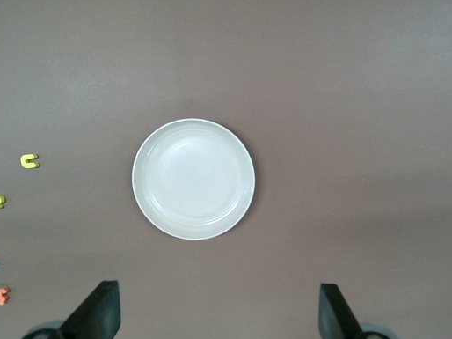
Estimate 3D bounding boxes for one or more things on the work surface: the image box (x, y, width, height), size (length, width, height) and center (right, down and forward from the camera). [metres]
- white plate: [132, 119, 123, 121], [0.194, 0.194, 0.019], [-0.052, 0.017, 0.568] m

